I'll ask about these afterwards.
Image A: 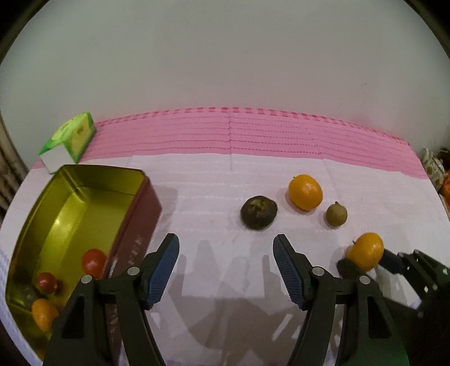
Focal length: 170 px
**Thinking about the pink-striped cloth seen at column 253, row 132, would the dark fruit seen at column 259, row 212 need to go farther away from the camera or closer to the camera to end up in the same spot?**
Farther

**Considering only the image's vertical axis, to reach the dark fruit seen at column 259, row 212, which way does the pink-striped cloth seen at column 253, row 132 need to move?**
Down

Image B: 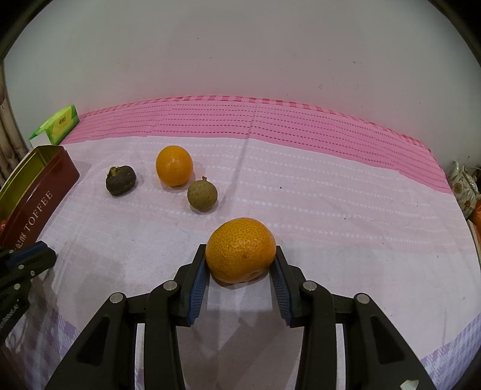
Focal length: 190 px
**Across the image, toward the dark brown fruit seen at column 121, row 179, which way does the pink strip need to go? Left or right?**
Left

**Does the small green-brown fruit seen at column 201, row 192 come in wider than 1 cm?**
Yep

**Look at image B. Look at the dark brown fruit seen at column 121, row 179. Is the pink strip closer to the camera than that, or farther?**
Farther

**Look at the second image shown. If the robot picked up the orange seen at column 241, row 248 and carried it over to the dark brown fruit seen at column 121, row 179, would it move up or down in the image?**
Up

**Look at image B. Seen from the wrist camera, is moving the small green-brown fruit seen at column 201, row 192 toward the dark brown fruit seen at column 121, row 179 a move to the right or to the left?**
Left

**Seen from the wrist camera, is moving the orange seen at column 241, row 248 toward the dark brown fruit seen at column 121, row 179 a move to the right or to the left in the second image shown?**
Left

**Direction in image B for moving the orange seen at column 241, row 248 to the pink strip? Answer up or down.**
Up

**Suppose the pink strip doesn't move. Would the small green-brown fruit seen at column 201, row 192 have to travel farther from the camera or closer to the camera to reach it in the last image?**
Farther

